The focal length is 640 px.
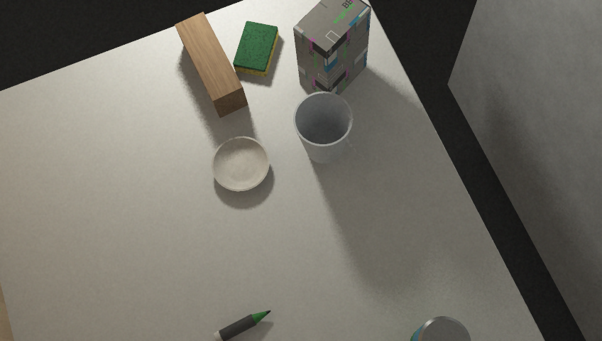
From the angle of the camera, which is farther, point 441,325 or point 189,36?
point 189,36

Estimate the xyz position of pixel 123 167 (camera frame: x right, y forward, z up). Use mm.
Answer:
(-286, 1027, 5)

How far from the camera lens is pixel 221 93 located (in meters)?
0.989

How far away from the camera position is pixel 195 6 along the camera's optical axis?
201.8cm

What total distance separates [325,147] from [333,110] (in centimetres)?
8.2

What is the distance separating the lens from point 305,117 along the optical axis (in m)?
0.967

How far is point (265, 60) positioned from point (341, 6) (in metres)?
0.195

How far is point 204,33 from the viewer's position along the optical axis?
1.025 m

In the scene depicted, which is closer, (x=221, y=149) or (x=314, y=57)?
(x=314, y=57)

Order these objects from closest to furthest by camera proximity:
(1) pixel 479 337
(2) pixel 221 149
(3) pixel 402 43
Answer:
(1) pixel 479 337
(2) pixel 221 149
(3) pixel 402 43

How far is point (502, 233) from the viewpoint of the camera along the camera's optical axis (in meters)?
1.726

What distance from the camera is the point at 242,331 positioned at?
920 mm

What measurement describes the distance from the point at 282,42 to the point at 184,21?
6.58 inches

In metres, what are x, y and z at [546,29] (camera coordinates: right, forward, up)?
(0.476, 1.236, 0.273)

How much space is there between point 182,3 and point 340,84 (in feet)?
3.835

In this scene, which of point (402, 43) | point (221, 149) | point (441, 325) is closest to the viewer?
point (441, 325)

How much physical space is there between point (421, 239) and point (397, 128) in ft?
0.598

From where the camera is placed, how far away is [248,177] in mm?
1005

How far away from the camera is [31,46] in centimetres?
200.1

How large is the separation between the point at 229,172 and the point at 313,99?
183 millimetres

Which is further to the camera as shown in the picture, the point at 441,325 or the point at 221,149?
the point at 221,149

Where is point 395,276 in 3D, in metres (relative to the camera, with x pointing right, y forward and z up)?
(0.139, 0.946, -0.157)

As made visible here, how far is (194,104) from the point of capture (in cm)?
105.7
